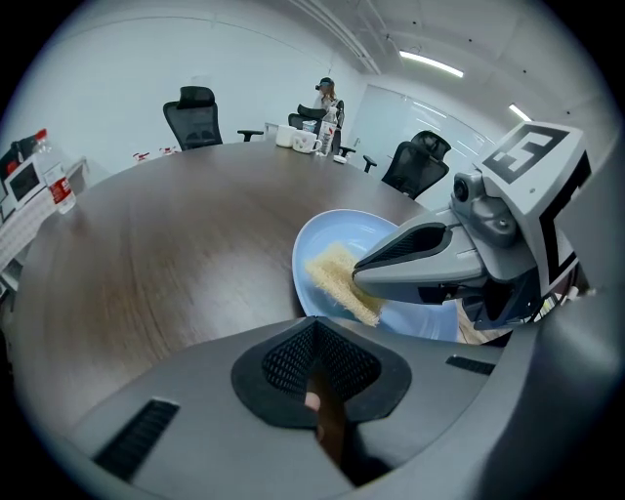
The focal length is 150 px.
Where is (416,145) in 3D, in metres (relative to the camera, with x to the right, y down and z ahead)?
(0.811, -0.821, 0.906)

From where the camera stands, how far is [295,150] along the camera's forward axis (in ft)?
2.02

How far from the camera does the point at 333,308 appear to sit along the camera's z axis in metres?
0.15

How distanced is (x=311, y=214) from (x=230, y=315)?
8.34 inches

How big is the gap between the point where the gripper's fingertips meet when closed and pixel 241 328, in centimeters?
8.1

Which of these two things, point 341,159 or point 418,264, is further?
point 341,159

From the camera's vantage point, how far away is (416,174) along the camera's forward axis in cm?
108.6

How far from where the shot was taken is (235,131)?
1.99 meters

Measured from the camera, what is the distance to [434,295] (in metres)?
0.09

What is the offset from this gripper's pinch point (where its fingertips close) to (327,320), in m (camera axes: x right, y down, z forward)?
(0.001, -0.002, -0.011)

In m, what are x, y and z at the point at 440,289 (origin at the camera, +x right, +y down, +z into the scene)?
(0.086, 0.028, 0.081)

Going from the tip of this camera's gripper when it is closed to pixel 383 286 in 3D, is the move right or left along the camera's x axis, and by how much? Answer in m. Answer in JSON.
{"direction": "right", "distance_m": 0.046}

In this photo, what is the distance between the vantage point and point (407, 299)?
104 mm

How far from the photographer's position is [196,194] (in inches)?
9.21

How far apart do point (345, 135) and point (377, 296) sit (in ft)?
17.84

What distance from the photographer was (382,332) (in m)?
0.07

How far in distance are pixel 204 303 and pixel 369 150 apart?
4.91 meters

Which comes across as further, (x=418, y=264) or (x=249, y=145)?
(x=249, y=145)

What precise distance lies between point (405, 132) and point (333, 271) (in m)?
4.92

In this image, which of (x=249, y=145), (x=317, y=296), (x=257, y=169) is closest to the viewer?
(x=317, y=296)

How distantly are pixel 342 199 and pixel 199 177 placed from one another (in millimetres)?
355

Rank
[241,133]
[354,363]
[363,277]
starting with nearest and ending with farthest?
[354,363] < [363,277] < [241,133]

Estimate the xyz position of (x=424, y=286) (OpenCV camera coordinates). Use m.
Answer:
(0.075, 0.026, 0.086)

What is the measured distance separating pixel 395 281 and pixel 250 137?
169.2cm

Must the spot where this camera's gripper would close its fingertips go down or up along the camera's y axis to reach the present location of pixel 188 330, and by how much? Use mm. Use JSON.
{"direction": "down", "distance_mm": 24}

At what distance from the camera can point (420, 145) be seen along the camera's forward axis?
0.93 m
